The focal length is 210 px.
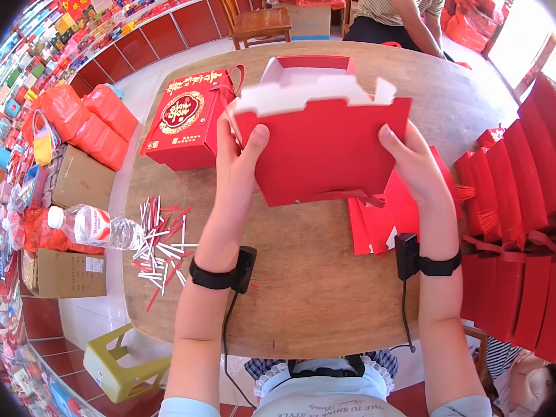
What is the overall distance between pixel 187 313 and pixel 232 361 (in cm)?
91.8

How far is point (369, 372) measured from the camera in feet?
1.08

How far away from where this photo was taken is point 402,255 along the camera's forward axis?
270 millimetres

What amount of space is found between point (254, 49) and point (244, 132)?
1.697ft

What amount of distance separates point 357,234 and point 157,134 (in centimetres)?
38.7

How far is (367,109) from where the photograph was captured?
17.0 centimetres

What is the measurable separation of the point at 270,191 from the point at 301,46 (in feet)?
1.64

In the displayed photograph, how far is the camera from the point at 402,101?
160 mm

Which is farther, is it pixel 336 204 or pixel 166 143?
pixel 336 204

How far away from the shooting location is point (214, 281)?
0.819ft

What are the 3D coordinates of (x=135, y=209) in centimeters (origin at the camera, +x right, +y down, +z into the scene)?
(-32.3, 0.1, 40.8)

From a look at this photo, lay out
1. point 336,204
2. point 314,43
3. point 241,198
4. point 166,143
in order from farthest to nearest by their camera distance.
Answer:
point 314,43 → point 336,204 → point 166,143 → point 241,198

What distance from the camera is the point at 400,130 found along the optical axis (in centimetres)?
18.5

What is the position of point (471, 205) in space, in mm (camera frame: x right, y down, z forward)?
(399, -9, 306)

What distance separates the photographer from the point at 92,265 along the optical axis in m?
1.06

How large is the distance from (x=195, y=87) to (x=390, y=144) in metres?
0.34

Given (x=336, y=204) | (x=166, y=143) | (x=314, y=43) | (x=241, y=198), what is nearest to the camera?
(x=241, y=198)

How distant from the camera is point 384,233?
0.33 m

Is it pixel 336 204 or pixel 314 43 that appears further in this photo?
pixel 314 43

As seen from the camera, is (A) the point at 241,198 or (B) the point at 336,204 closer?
(A) the point at 241,198

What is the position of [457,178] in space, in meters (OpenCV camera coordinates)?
(0.408, -0.070, 0.354)

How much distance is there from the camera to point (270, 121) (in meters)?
0.19

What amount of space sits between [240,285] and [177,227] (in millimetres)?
185
